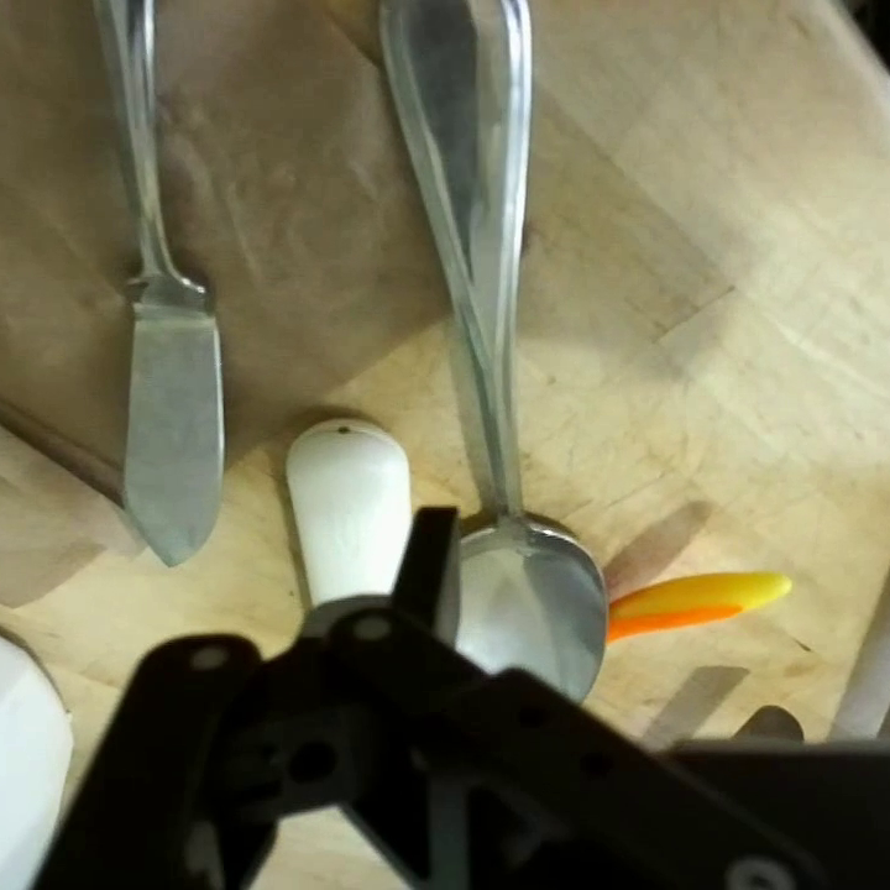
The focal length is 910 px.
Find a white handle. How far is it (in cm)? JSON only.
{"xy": [346, 507], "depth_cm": 22.3}
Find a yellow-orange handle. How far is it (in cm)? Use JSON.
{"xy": [700, 601], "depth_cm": 24.3}
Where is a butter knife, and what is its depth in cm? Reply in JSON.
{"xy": [173, 420], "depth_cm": 20.8}
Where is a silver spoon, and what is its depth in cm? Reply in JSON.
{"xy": [530, 607], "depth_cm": 25.7}
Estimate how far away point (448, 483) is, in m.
0.241
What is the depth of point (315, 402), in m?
0.217
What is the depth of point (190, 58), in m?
0.156
